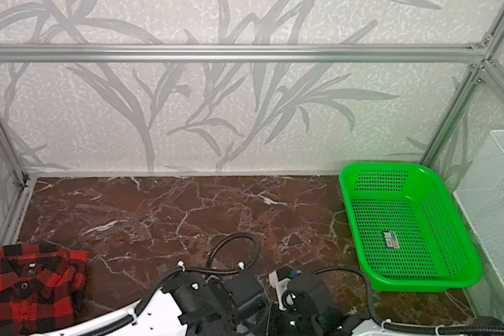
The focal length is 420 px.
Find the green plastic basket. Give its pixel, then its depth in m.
(409, 236), 1.109 m
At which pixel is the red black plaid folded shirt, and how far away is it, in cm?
(11, 283), 90.9 cm
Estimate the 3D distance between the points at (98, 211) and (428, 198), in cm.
90.0
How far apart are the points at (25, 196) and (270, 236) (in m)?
0.718
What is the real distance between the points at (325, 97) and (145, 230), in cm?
59.3
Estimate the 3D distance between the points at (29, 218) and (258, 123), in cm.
68.9
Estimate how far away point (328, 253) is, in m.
1.077
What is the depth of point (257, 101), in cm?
111.0
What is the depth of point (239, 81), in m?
1.059
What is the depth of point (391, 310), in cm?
97.7
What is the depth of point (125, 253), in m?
1.074
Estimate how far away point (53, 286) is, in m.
0.937
